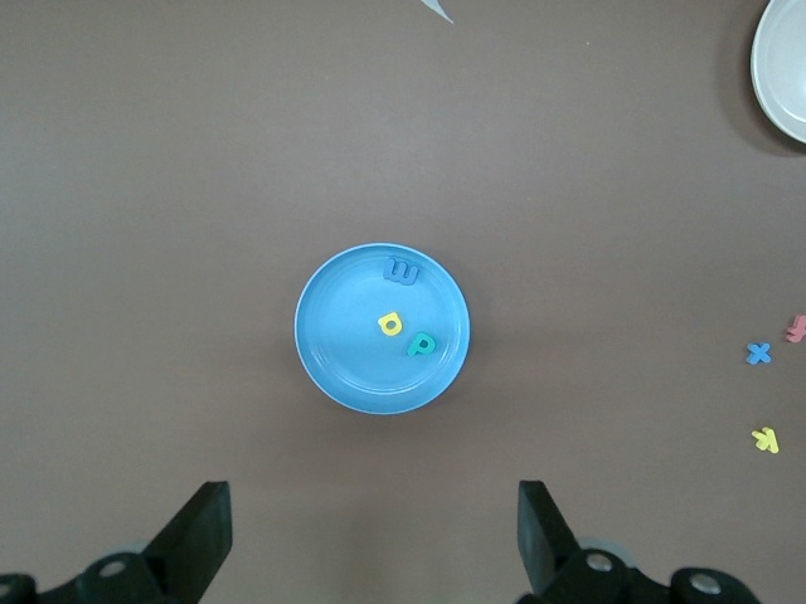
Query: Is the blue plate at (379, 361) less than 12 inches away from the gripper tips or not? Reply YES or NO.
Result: NO
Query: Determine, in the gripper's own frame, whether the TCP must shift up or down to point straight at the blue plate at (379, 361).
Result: down
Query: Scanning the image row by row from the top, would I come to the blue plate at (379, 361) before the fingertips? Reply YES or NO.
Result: YES
